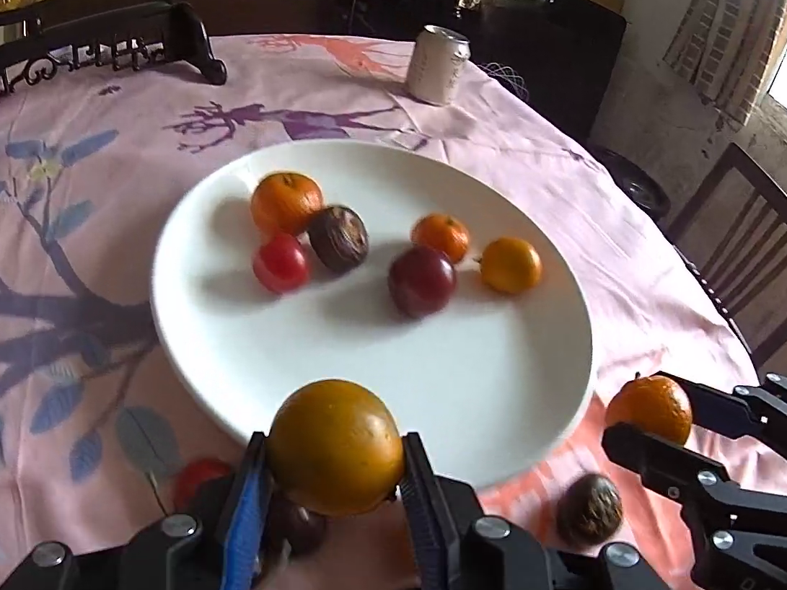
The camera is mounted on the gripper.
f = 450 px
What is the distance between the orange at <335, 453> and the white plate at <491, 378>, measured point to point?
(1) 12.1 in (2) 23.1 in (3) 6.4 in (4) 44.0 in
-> (3)
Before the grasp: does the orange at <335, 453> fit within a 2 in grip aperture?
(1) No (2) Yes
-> (2)
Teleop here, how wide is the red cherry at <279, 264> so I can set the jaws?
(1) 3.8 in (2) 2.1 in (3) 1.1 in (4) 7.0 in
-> (3)
